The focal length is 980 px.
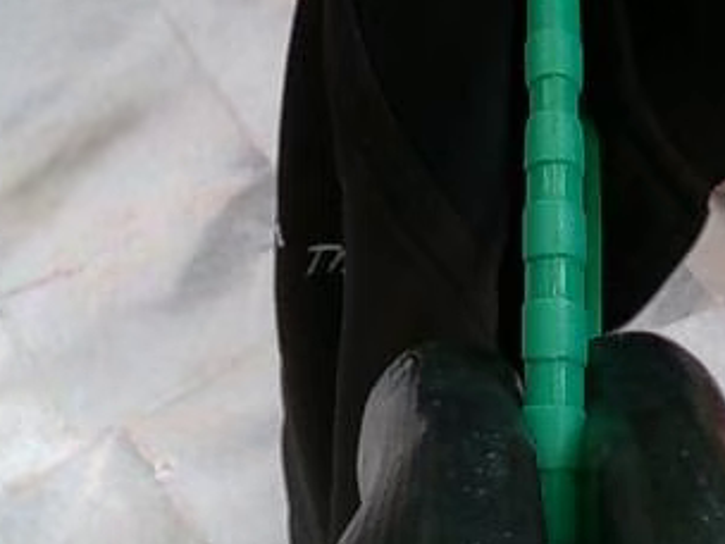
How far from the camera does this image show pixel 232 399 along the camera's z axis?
927mm

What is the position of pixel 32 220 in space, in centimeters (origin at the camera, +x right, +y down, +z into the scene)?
(-33.4, -5.1, 103.2)

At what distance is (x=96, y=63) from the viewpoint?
1144 mm

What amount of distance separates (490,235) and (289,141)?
5.8 centimetres

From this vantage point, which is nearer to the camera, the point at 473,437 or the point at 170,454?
the point at 473,437

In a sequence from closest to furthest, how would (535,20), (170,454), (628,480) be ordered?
(628,480) < (535,20) < (170,454)

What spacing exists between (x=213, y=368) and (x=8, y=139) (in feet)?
1.18

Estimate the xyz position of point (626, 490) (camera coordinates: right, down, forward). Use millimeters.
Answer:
(19, 15, 66)

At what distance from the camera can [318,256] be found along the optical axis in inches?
6.47

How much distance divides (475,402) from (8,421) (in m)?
0.91

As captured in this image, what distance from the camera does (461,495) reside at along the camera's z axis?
0.06 meters

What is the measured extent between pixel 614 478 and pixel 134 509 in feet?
2.81

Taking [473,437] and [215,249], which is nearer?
[473,437]

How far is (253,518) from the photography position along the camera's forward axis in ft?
2.84

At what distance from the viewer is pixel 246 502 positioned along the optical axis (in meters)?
0.87

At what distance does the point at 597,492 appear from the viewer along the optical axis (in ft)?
0.23

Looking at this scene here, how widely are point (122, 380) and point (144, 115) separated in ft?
1.06

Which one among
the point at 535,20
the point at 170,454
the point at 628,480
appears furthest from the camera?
the point at 170,454

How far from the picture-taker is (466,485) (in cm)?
6.5

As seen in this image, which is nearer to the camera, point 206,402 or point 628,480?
point 628,480

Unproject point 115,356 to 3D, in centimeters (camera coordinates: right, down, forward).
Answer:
(-23.3, 8.2, 95.0)

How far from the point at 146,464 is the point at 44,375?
5.38 inches

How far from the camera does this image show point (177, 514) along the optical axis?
2.848 feet
